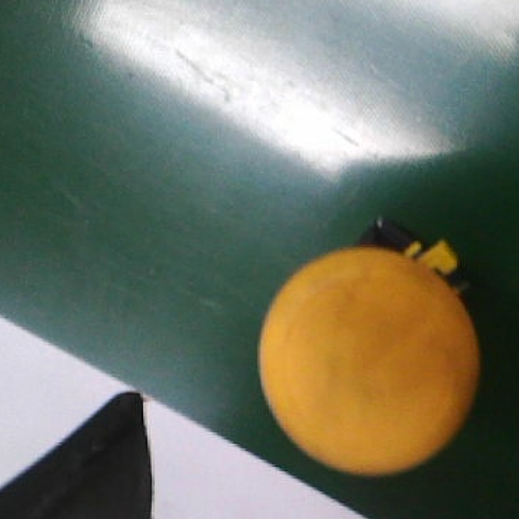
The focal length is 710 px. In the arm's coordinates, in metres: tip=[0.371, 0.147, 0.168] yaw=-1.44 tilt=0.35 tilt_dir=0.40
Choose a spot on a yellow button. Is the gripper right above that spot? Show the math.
Yellow button: pixel (370, 363)
Where the gripper would land: (356, 431)
Gap right in the image ~ 0.003 m
Gap up in the image ~ 0.012 m
Image right, in the arm's axes = (cos(yaw), sin(yaw)) = (cos(-1.44), sin(-1.44)) = (0.130, -0.991)
Image up, in the arm's axes = (-sin(yaw), cos(yaw)) = (0.991, 0.130)
Move = gap right * image right + gap up * image up = 0.003 * (0.130, -0.991) + 0.012 * (0.991, 0.130) = (0.012, -0.001) m
New position = tip + move = (0.371, 0.147) + (0.012, -0.001) = (0.383, 0.146) m
Length of the move = sqrt(0.012**2 + (-0.001)**2) = 0.012 m
Lined up (within 0.02 m)? 0.012 < 0.02, so yes
